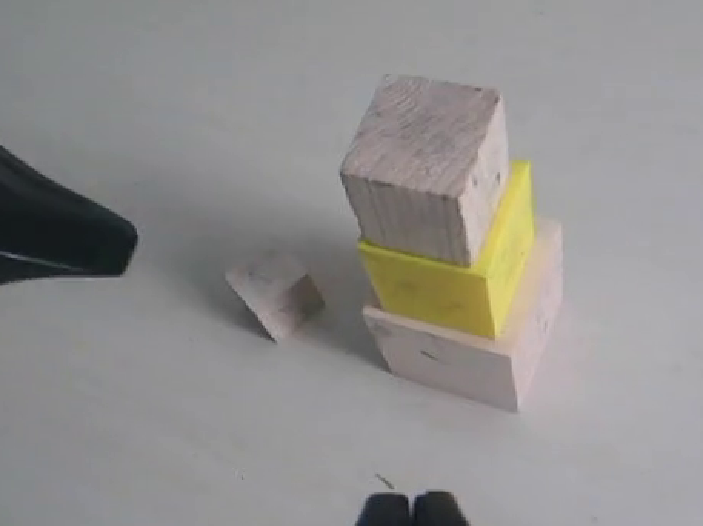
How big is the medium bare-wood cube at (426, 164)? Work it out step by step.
Physical size ≈ 6.7 cm
Edge pixels: (406, 250), (446, 81)
Size in pixels = √((446 - 406)² + (250 - 81)²) = 174 px
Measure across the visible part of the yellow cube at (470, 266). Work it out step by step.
Physical size ≈ 8.1 cm
Edge pixels: (387, 310), (535, 234)
Size in pixels = √((535 - 387)² + (310 - 234)²) = 166 px
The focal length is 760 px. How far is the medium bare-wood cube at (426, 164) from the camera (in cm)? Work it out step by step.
Depth = focal length · physical size / size in pixels = 760 · 6.7 / 174 = 29.3 cm
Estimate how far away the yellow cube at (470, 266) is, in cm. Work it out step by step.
Depth = focal length · physical size / size in pixels = 760 · 8.1 / 166 = 37.1 cm
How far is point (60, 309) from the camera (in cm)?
53.3
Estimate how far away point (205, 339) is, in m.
0.497
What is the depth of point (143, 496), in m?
0.457
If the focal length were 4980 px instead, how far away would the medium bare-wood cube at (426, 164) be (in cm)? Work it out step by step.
Depth = focal length · physical size / size in pixels = 4980 · 6.7 / 174 = 191.8 cm
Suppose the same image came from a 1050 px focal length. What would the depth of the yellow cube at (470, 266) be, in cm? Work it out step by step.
Depth = focal length · physical size / size in pixels = 1050 · 8.1 / 166 = 51.2 cm
